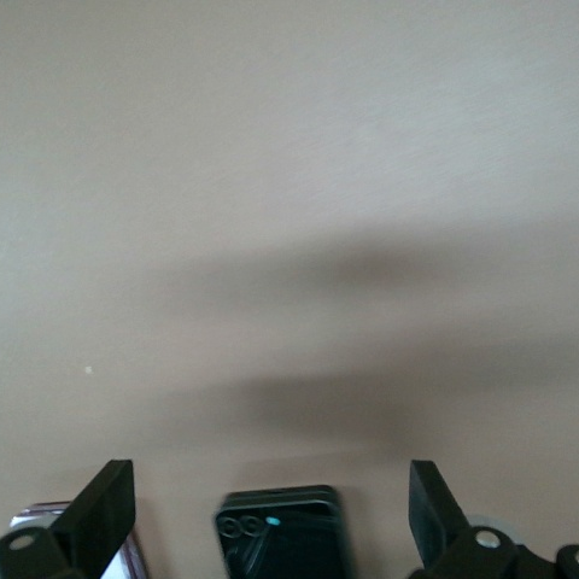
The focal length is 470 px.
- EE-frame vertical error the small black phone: 7.7 cm down
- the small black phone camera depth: 25.6 cm
